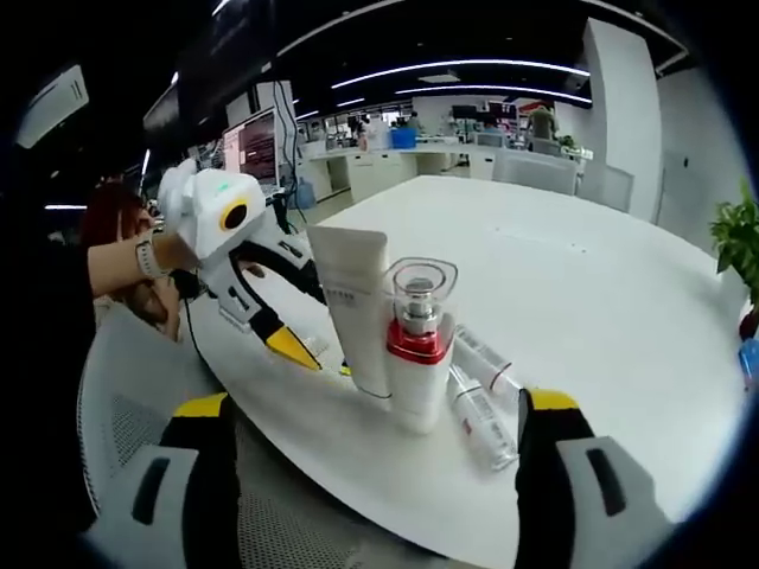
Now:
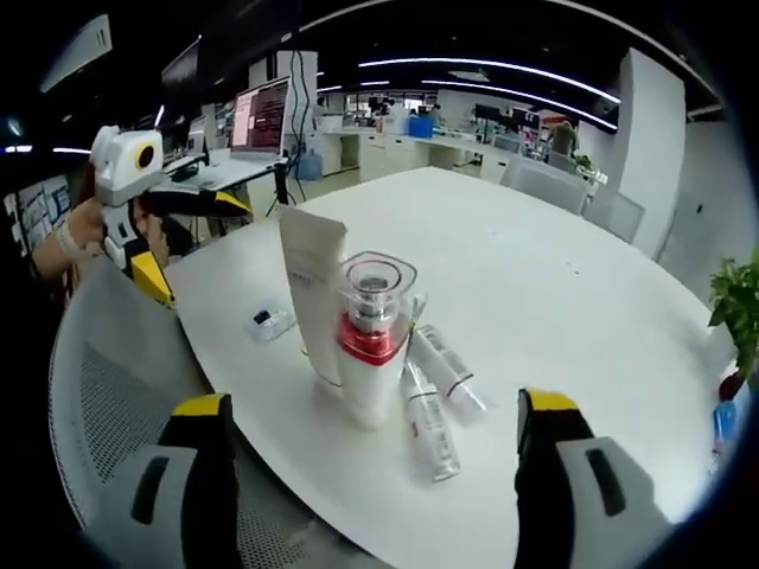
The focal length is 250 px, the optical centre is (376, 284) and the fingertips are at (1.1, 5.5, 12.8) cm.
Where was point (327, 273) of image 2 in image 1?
[370, 284]
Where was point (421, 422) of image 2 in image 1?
[472, 417]
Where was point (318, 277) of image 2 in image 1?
[360, 291]
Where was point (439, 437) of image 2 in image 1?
[492, 428]
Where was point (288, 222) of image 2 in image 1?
[320, 240]
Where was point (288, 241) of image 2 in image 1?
[324, 259]
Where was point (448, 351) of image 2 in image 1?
[482, 346]
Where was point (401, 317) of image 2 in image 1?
[446, 316]
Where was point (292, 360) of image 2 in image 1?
[330, 382]
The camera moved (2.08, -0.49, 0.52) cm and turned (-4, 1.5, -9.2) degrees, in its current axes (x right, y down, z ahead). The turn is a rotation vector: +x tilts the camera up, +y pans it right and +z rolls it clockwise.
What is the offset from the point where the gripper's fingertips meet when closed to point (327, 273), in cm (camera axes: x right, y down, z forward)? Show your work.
Same point in image 1: (370, 284)
Lens distortion: small
Without the rotation = (370, 284) rotated by (4, -1.5, 9.2) degrees = (365, 265)
Disparity in x = 365 - 327 = 38 px
Pixels from centre = 365 - 376 = -11 px
Depth = (focal length × move right - pixels from centre × move ahead) / disparity = (250 × 2.08 - (-11) × 0.52) / 38 = (520 - (-5.72)) / 38 = 525.72 / 38 = 13.8 cm
Right of the camera = (x - centre x) × depth / focal length = (327 - 376) × 13.8 / 250 = -2.7 cm
Down from the camera = (y - centre y) × depth / focal length = (273 - 284) × 13.8 / 250 = -0.6 cm
Offset = (right, down, depth) - fingertips = (-2.7, -0.6, 13.8) - (1.1, 5.5, 12.8) = (-3.8, -6.1, 1.0) cm
Would closing now pinch that exact spot? no
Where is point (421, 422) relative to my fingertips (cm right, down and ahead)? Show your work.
Same point in image 1: (472, 417)
Lens distortion: too large to triangulate
Depth ≈ 19.1 cm
Right of the camera ≈ 3.9 cm
Down from the camera ≈ 12.1 cm
Offset = (right, down, depth) - fingertips = (3.9, 12.1, 19.1) - (1.1, 5.5, 12.8) = (2.8, 6.6, 6.3) cm
Would closing now pinch that exact spot? no
